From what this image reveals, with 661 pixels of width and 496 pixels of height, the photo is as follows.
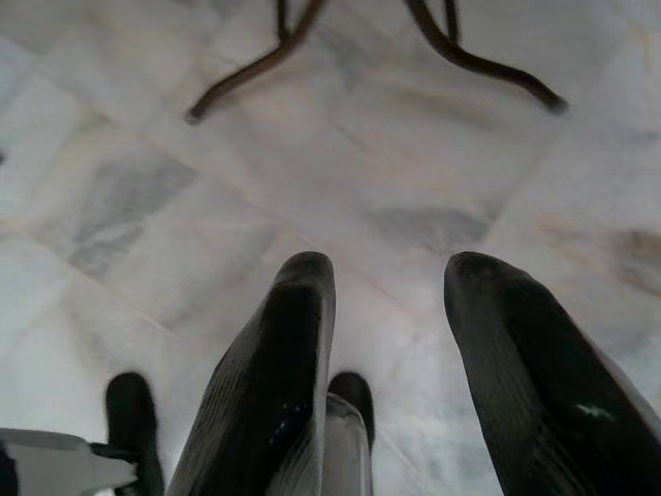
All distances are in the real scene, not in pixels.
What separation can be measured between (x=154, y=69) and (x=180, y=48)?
6.8 cm

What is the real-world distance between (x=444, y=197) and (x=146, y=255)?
19.96 inches

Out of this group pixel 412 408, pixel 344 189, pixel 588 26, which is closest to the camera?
pixel 412 408

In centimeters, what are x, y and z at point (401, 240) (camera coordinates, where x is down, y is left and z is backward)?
(-0.8, -11.2, -67.1)

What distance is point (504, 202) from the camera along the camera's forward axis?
2.219 ft

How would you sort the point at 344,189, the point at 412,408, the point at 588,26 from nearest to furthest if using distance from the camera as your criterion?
the point at 412,408, the point at 344,189, the point at 588,26

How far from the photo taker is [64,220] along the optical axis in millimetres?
732

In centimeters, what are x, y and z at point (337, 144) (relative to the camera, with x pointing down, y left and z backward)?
(-17.8, -1.0, -73.3)

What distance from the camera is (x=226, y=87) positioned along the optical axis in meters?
0.687

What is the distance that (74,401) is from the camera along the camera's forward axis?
0.651 m

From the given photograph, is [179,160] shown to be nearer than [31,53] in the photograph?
Yes

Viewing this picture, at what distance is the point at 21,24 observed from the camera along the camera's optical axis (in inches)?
34.32

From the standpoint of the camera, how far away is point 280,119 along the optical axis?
76.3cm

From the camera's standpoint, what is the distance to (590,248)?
0.651 m

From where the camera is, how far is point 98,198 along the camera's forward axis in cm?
74.1

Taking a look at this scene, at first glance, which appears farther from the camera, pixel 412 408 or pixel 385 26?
pixel 385 26

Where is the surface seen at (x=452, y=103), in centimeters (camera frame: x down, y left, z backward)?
(-25.7, -22.1, -75.6)

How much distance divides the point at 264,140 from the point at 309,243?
0.711ft

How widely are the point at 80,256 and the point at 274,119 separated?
41.4cm

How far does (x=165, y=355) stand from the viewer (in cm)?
65.6

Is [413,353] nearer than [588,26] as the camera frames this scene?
Yes

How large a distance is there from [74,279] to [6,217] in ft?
0.640

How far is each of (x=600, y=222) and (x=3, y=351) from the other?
0.987 meters
